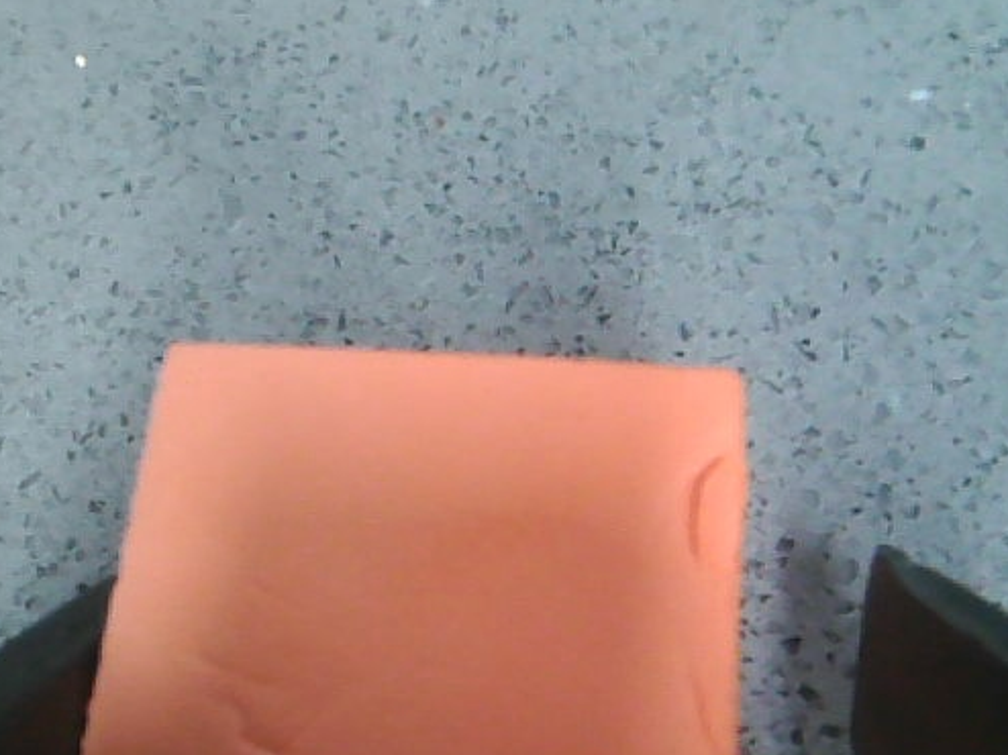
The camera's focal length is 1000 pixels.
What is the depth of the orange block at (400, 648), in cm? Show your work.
Real size ≈ 6.0 cm
Endpoints: (107, 640), (737, 659)
Size in pixels = √((737 − 107)² + (659 − 640)²) = 630 px
Depth = focal length × real size ÷ size in pixels = 1000 × 6.0 ÷ 630 = 9.5 cm
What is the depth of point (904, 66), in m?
0.168
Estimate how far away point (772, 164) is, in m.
0.167
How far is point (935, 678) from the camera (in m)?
0.095
